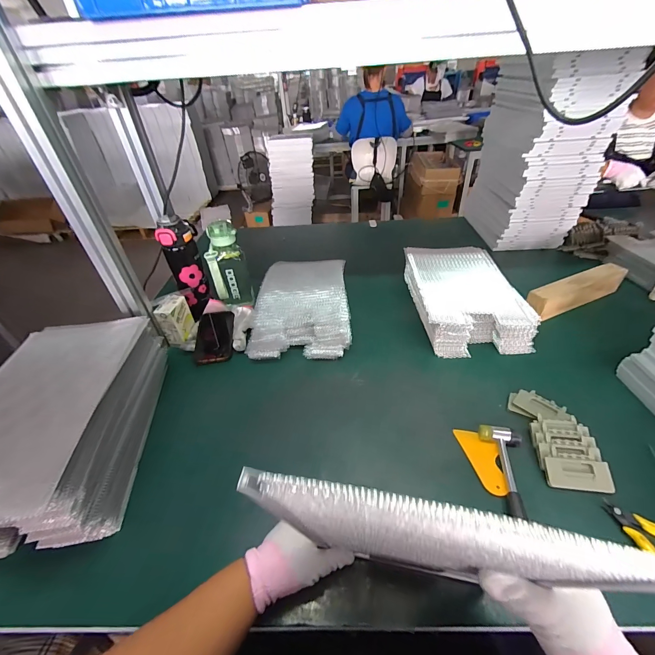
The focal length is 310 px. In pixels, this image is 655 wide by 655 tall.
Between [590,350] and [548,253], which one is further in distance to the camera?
[548,253]

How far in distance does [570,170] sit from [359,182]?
1.697 metres

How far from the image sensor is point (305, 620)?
1.188 feet

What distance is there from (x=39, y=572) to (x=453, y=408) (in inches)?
25.86

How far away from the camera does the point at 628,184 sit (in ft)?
3.825

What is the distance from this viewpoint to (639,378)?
550 mm

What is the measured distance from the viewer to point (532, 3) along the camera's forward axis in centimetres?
39.5

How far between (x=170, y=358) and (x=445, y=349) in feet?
1.996

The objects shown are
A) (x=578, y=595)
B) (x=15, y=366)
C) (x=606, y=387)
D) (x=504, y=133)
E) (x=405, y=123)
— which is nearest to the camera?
(x=578, y=595)

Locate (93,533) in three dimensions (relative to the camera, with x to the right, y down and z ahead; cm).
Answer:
(-31.0, 27.4, 41.1)

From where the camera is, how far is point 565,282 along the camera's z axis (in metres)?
0.715

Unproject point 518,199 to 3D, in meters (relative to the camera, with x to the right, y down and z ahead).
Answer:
(0.564, -0.377, 0.915)

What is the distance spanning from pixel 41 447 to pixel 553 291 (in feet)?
3.237

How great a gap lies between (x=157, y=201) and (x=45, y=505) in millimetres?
636

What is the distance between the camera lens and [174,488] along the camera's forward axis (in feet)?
1.607

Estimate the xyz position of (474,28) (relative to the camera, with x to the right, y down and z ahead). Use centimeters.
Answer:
(19.6, -39.8, 41.3)

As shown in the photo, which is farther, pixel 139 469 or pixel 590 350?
pixel 590 350

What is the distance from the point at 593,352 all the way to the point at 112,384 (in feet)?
3.022

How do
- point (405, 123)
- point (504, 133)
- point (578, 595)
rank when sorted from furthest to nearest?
point (405, 123) → point (504, 133) → point (578, 595)

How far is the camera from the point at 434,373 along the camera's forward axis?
2.073 feet

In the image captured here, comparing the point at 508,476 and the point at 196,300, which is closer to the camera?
the point at 508,476

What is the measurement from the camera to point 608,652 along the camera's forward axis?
0.227 m

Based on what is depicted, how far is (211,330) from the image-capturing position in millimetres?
880
